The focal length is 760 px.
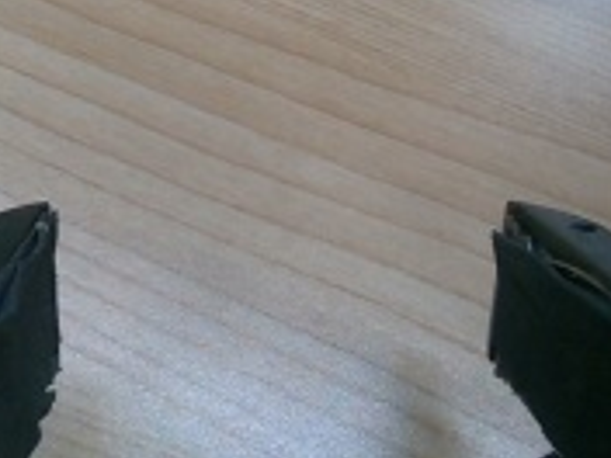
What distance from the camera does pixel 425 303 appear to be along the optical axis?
13.3cm

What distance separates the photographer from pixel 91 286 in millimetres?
127

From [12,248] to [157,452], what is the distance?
5.0 centimetres

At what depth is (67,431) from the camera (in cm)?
11.4

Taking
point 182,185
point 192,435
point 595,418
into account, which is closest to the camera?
point 595,418

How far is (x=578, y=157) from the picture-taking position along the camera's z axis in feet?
0.503

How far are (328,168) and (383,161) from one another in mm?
11

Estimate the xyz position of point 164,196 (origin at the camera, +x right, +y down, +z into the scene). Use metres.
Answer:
(-0.026, -0.006, 0.138)

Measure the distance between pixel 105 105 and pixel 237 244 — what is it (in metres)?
0.040

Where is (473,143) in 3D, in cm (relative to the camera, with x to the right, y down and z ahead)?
(3.2, -1.7, 15.2)

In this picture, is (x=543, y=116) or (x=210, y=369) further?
(x=543, y=116)

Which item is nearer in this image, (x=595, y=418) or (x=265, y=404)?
(x=595, y=418)

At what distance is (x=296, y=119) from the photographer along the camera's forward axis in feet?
0.493

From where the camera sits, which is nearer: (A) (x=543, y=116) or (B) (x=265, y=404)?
(B) (x=265, y=404)

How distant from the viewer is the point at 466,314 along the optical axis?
0.438 feet

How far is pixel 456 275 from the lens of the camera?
0.450 ft

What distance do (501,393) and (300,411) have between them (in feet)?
0.108

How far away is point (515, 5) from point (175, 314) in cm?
10.4

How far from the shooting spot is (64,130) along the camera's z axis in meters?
0.142

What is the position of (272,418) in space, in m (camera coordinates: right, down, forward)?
(-0.006, 0.030, 0.120)

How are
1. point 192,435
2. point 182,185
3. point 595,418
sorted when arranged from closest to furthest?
point 595,418 → point 192,435 → point 182,185

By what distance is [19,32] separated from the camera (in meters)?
0.153
